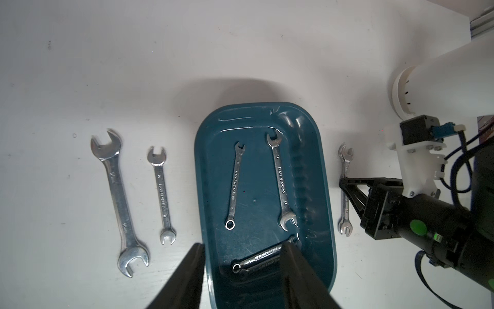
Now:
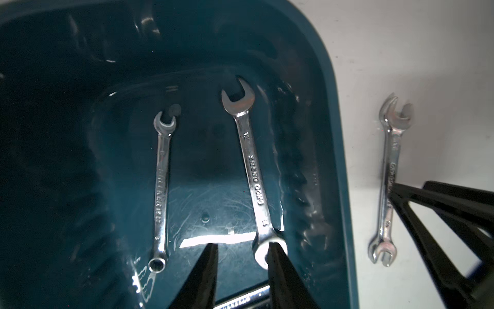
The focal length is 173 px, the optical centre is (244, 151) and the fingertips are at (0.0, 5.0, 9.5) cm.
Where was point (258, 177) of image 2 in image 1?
[282, 178]
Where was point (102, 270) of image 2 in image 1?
[207, 223]
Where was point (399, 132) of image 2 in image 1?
[348, 161]
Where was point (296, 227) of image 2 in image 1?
[301, 208]
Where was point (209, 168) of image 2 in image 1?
[258, 172]
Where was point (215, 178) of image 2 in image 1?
[261, 178]
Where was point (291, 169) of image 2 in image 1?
[299, 174]
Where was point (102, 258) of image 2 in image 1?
[207, 217]
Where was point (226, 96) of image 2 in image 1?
[269, 137]
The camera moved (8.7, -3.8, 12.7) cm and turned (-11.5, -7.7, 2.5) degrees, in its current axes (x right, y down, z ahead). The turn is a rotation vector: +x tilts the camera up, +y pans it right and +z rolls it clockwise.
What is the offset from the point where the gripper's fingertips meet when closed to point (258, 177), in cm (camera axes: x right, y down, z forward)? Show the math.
Same point in image 1: (282, 178)
Lens distortion: small
Without the rotation = (282, 178) rotated by (11.5, 7.7, -2.5) degrees = (307, 141)
Shift in x = 307 - 258 = 49 px
Pixels from centre = 307 - 244 = 63 px
Depth = (focal length · move right - pixels from centre · move ahead) / shift = (173 · 8.7 - 63 · 12.7) / 49 = (1505.1 - 800.1) / 49 = 705 / 49 = 14.4 cm
Right of the camera ≈ 1.2 cm
Down from the camera ≈ 2.0 cm
From the fingertips = (right, down, depth) - fingertips = (1.2, 2.0, 14.4) - (0.0, 5.0, 9.5) = (1.2, -3.0, 4.9) cm
Is that point where the fingertips would close? no
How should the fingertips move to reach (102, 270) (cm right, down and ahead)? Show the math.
Same point in image 1: (207, 223)
Lens distortion: small
Without the rotation = (207, 223) rotated by (11.5, 7.7, -2.5) degrees = (234, 185)
Shift in x = 234 - 102 = 132 px
Pixels from centre = 234 - 244 = -10 px
Depth = (focal length · move right - pixels from centre · move ahead) / shift = (173 · 8.7 - (-10) · 12.7) / 132 = (1505.1 - (-127)) / 132 = 1632.1 / 132 = 12.4 cm
Right of the camera ≈ -10.3 cm
Down from the camera ≈ 8.0 cm
From the fingertips = (right, down, depth) - fingertips = (-10.3, 8.0, 12.4) - (0.0, 5.0, 9.5) = (-10.3, 3.0, 2.9) cm
Is that point where the fingertips would close? no
